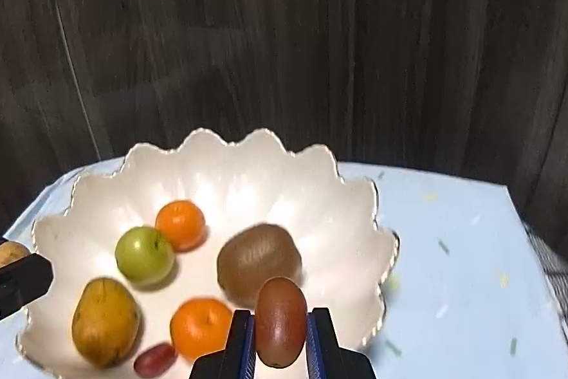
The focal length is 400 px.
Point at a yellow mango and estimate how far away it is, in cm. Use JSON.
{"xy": [105, 322], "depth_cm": 24.6}
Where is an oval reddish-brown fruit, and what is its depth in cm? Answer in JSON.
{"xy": [282, 327], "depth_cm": 11.4}
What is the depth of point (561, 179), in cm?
33.5
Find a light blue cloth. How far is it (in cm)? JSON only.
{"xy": [467, 237], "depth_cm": 33.5}
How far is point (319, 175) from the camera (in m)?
0.338
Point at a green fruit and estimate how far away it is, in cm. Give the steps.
Pixel: (143, 257)
Opposite edges: (124, 233), (164, 281)
Apparent size = √((164 − 124)² + (281 − 233)²) = 62 px
Actual size ≈ 4.9 cm
Depth = focal length × actual size / apparent size = 400 × 4.9 / 62 = 31.6 cm
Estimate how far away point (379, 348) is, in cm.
26.5
